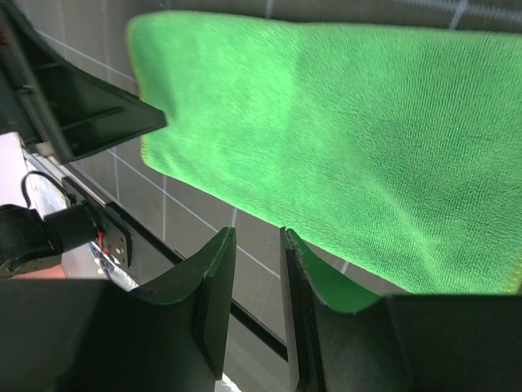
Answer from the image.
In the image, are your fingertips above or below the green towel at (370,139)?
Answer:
Below
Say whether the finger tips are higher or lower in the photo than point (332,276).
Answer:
Higher
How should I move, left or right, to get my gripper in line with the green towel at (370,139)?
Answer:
Right
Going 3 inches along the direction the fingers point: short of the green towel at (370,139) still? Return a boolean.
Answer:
False
